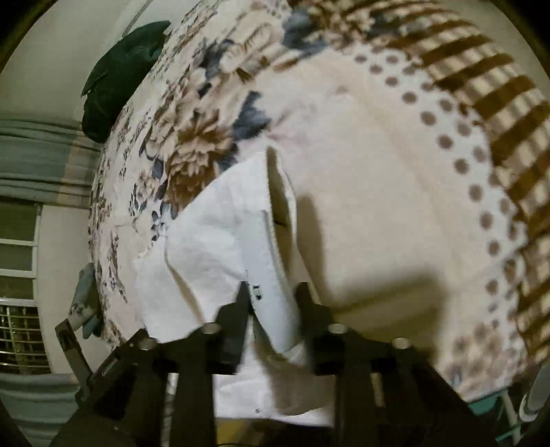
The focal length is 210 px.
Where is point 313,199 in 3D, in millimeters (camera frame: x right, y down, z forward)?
(30, -25, 158)

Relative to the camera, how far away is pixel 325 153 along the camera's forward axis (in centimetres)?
15.2

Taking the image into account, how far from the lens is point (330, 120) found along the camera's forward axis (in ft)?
0.490

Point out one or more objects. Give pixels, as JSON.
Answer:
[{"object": "grille", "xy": [17, 323]}, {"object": "dark green cloth", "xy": [120, 75]}, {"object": "white pants", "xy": [220, 240]}]

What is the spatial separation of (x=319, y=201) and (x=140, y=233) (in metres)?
0.373

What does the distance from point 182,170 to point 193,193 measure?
2.20 inches

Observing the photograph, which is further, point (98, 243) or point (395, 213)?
point (98, 243)

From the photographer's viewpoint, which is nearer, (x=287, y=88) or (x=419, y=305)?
(x=419, y=305)

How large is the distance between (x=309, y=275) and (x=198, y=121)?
25.9 centimetres

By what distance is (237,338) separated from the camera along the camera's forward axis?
75 mm

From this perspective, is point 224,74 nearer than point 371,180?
No

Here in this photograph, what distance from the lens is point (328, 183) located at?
0.150 meters

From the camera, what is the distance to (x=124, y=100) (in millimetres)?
864

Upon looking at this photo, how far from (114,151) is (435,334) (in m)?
1.215

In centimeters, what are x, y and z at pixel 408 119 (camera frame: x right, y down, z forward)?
(9.6, -8.2, 11.3)

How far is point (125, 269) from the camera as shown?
17.40 inches

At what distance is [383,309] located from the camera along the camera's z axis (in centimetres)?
12.6

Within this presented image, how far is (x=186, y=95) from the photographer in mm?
304
